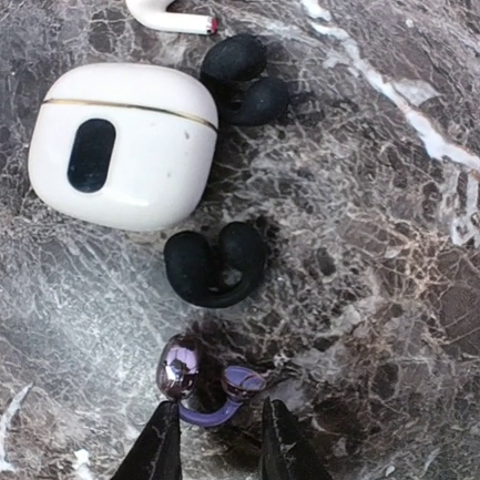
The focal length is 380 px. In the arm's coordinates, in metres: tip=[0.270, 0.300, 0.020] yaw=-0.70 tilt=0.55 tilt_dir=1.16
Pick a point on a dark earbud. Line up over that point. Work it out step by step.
Dark earbud: at (235, 60)
Going straight down, the gripper lands at: (223, 410)
Gap right in the picture ≈ 0.005 m
Gap up in the picture ≈ 0.095 m
Picture right, in the arm's axes = (cos(yaw), sin(yaw)) = (cos(-0.70), sin(-0.70)) = (0.765, -0.644)
Picture up, in the arm's axes = (-sin(yaw), cos(yaw)) = (0.644, 0.765)
Move = gap right × picture right + gap up × picture up = 0.005 × (0.765, -0.644) + 0.095 × (0.644, 0.765) = (0.065, 0.069) m
Goal = tip + move = (0.270, 0.300) + (0.065, 0.069) = (0.335, 0.369) m
Length of the move = √(0.065² + 0.069²) = 0.095 m
Already lined up (within 0.02 m)? 0.095 ≥ 0.02, so no
